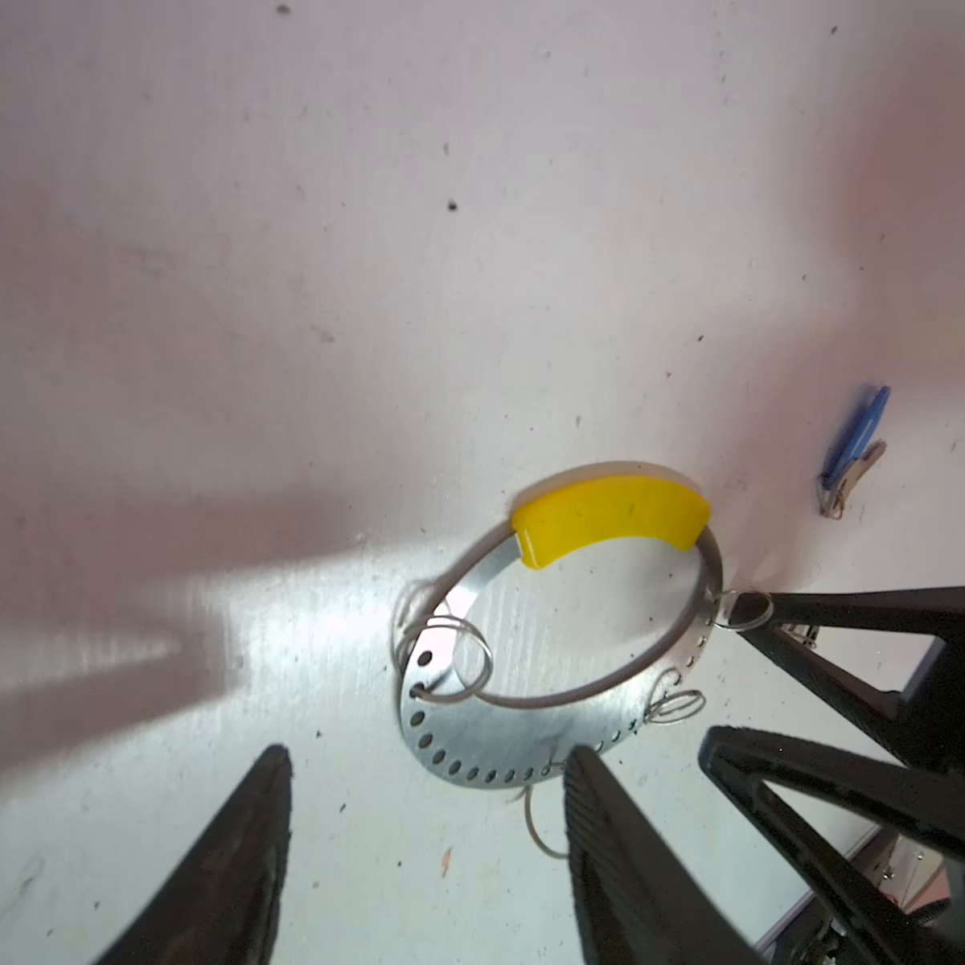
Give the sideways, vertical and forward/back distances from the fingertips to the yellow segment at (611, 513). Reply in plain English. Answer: The fingertips will meet the yellow segment at (611, 513) after a gripper-frame move of 2 in right, 0 in up and 3 in forward.
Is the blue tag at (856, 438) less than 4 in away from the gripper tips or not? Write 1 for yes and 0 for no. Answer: 0
